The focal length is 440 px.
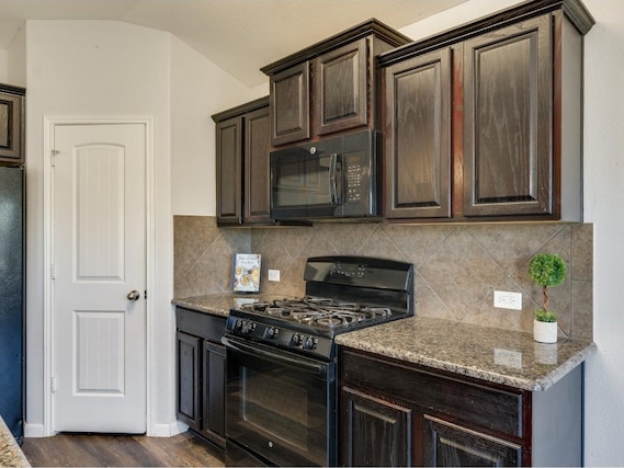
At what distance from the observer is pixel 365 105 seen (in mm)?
2101

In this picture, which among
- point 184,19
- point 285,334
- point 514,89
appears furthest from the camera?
point 184,19

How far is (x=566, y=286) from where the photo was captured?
1.86m

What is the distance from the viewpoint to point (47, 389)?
284 centimetres

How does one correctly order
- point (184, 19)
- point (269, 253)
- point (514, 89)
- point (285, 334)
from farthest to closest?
point (269, 253) → point (184, 19) → point (285, 334) → point (514, 89)

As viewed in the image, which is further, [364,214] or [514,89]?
[364,214]

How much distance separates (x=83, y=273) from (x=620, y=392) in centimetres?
299

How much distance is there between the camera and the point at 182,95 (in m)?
3.00

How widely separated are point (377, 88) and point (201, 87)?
1.53 m

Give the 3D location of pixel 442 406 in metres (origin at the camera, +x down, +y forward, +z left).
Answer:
(0.62, 1.58, -0.47)

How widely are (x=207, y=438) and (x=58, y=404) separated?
1059 mm

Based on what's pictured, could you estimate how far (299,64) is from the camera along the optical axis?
2.38 m

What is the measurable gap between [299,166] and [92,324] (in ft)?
5.79

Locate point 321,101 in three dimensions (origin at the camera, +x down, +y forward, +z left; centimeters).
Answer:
(-69, 228, -5)

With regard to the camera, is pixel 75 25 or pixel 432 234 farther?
pixel 75 25

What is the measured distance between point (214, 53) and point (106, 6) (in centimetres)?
71

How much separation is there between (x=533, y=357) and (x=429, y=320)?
2.20ft

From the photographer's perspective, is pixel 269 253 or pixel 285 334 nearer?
pixel 285 334

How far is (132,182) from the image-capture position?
9.50 ft

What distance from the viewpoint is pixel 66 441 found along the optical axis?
2.81m

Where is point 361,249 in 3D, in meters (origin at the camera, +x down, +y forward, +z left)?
(0.09, 2.64, -0.30)

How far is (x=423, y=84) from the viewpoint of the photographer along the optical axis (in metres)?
1.96

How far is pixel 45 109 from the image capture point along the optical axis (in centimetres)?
285
